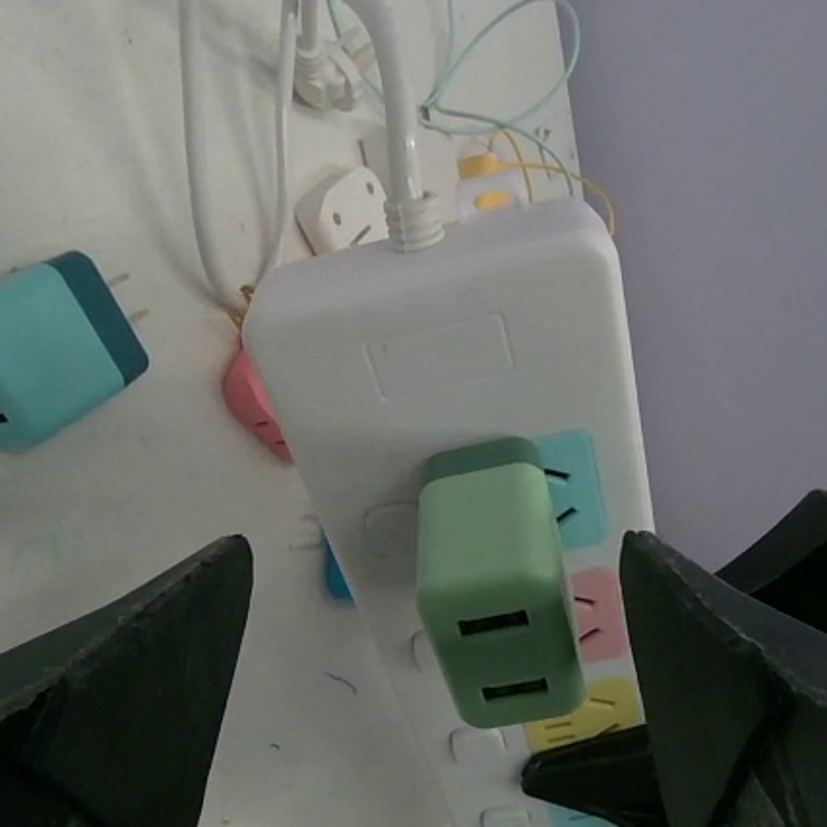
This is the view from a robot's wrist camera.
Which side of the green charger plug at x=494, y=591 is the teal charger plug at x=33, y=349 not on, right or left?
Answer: Right.
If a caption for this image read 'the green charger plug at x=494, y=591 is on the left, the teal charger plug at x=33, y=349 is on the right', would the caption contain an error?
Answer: Yes.
